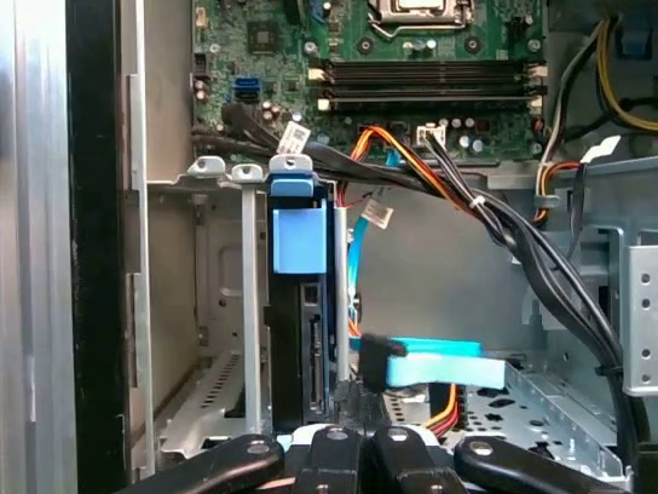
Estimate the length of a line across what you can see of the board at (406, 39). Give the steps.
True span ≈ 24.3 cm
Opposite edges: (194, 39), (543, 39)
Span in the image = 543 - 194 = 349 px
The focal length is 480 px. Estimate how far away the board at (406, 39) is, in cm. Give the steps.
Distance from the camera = focal length * true span / span in the image = 480 * 24.3 / 349 = 33.4 cm
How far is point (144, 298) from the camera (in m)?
0.184
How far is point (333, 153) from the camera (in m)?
0.264
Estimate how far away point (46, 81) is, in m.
0.348
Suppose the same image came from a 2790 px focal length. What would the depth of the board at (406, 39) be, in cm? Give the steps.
Distance from the camera = focal length * true span / span in the image = 2790 * 24.3 / 349 = 194.3 cm
